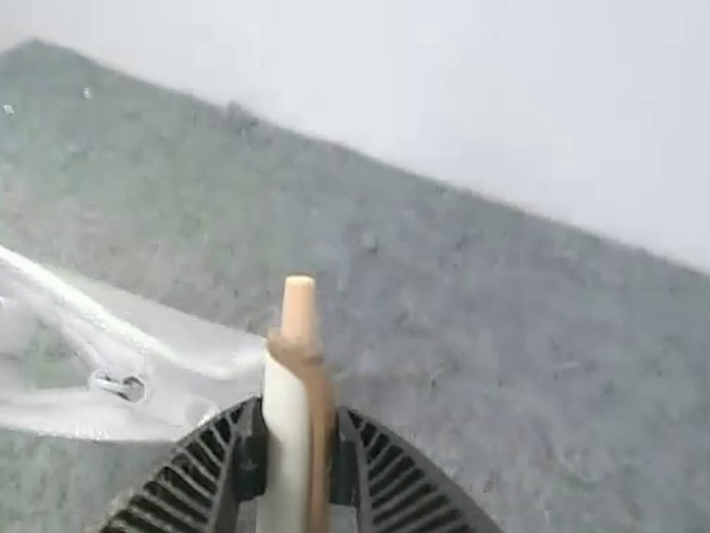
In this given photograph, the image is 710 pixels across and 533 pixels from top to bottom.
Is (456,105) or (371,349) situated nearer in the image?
(371,349)

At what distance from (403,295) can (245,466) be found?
0.253 meters

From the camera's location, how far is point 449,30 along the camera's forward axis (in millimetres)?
414

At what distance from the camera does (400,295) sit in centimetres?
35.9

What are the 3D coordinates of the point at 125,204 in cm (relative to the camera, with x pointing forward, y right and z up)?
(41.9, -15.3, 4.1)

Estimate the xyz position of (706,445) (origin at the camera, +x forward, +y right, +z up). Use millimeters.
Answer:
(296, 164, -84)

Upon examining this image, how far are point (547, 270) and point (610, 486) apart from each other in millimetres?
139

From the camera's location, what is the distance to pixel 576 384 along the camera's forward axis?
319 millimetres

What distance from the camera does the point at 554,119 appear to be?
0.415 meters

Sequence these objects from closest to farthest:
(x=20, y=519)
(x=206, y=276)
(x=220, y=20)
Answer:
(x=20, y=519), (x=206, y=276), (x=220, y=20)

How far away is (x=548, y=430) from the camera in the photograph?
29.6 cm

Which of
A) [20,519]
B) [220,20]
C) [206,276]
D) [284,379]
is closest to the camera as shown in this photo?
[284,379]

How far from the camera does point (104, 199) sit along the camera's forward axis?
1.386 feet

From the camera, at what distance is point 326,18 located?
1.488 feet

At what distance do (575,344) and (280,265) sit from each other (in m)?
0.172

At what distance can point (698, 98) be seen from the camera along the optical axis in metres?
0.366

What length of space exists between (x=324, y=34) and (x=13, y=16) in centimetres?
34.8

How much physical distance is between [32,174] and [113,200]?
0.071 meters

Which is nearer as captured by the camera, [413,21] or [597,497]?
[597,497]

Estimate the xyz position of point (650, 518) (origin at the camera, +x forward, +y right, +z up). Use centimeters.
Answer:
(26.7, 12.5, -10.7)

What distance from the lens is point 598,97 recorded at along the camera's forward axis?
15.47 inches

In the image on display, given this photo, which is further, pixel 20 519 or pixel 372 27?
pixel 372 27

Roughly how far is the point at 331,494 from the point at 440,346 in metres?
0.216
